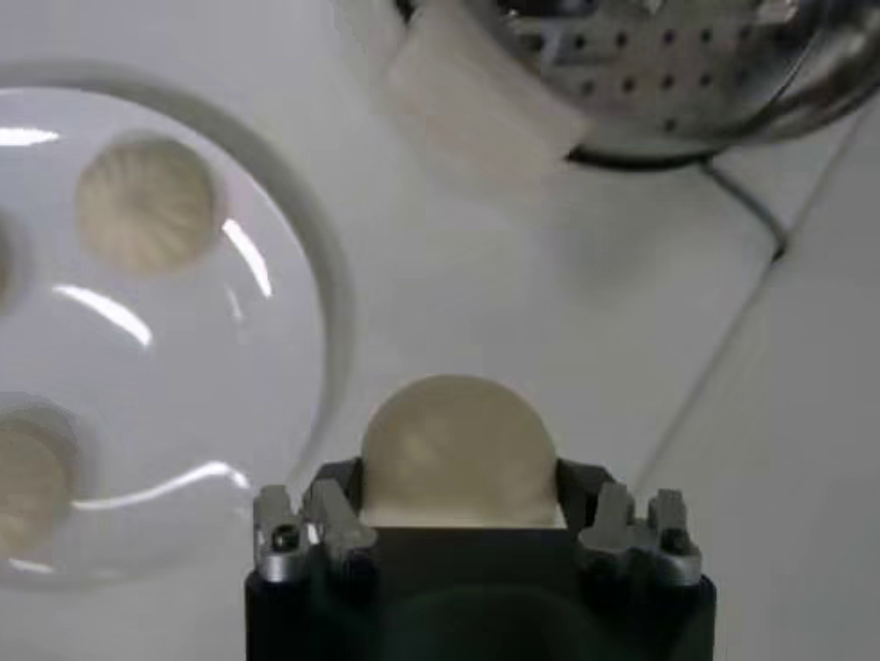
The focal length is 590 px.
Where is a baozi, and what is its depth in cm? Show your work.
Position in the image: (458, 449)
Edges: (361, 451), (555, 451)
Apparent size = 555 − 361 = 194 px
Physical size ≈ 7.7 cm
Distance = focal length × physical size / apparent size = 590 × 7.7 / 194 = 23.4 cm
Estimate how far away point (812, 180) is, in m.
0.52
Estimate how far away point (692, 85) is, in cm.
31.3
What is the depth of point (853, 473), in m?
0.42
